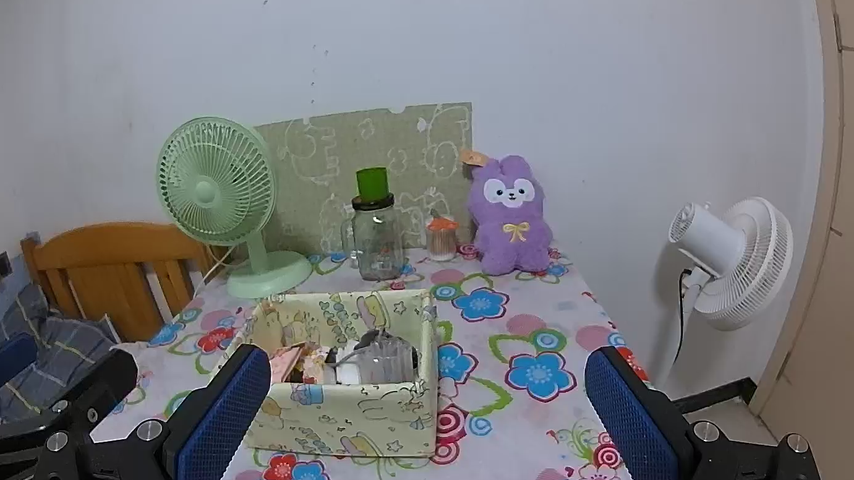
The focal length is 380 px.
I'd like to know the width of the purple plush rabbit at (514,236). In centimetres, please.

11.8 cm

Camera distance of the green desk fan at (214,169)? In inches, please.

19.7 in

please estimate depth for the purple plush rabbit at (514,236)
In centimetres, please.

62.2 cm

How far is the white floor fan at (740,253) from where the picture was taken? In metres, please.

0.561 m

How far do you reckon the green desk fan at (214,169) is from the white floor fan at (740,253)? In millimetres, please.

943 mm

